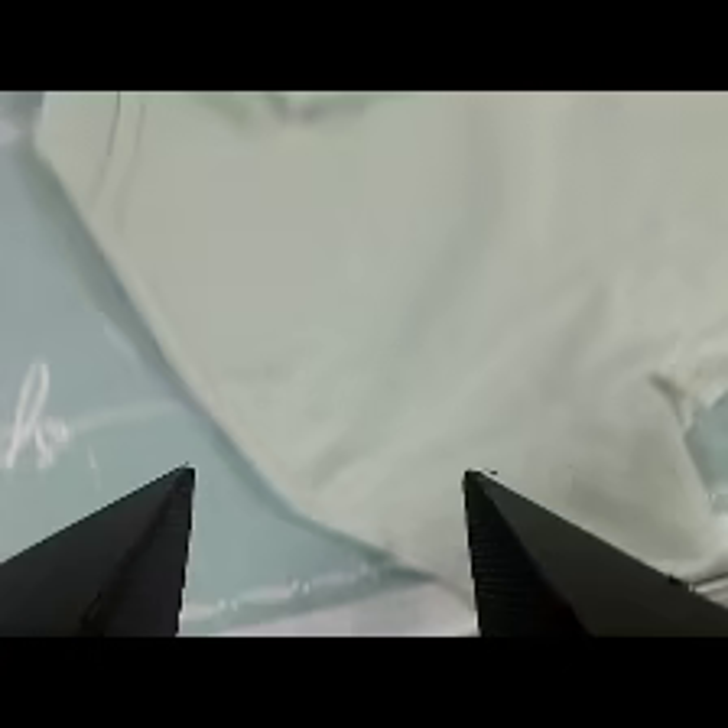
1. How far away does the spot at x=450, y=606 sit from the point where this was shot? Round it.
roughly 41 cm
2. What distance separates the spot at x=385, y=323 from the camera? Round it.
roughly 32 cm
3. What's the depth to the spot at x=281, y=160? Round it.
roughly 27 cm
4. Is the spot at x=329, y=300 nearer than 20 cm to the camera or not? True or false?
false
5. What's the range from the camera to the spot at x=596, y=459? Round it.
roughly 40 cm
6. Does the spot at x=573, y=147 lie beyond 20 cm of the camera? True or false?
true
